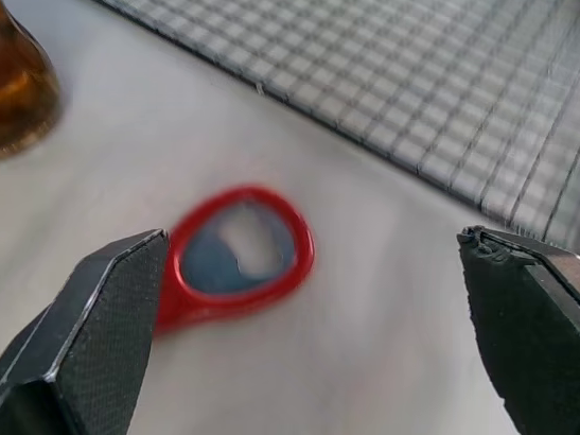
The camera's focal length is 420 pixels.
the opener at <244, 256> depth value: 14.7 centimetres
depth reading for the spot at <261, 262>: 14.7 centimetres
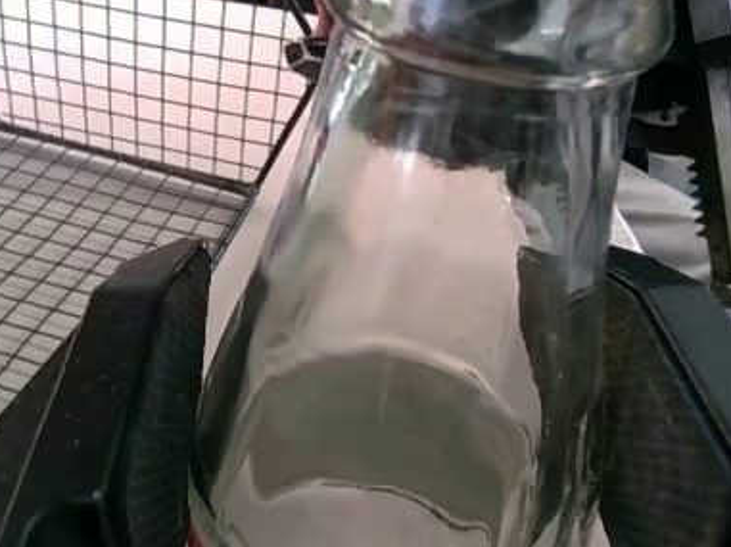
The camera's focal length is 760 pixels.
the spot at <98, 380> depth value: 6.8 centimetres
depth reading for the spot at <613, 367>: 8.2 centimetres
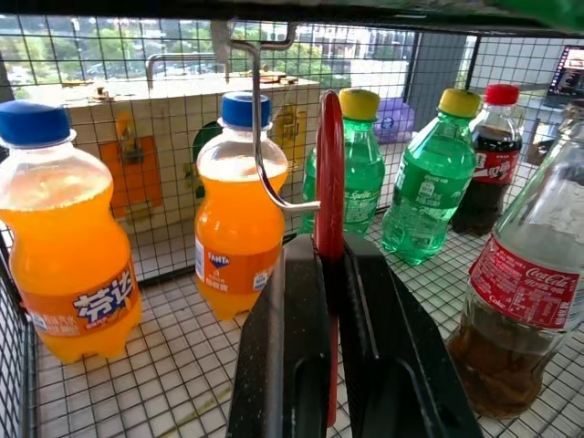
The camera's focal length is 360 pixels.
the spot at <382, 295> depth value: 6.9 centimetres
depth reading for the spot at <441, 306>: 30.8 centimetres
